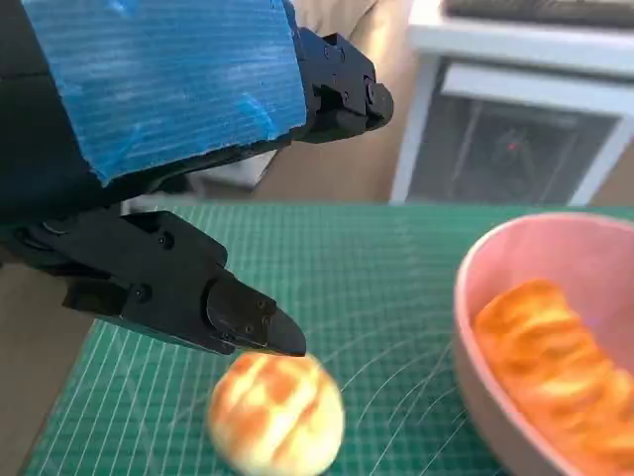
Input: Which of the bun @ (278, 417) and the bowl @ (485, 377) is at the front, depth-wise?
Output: the bowl
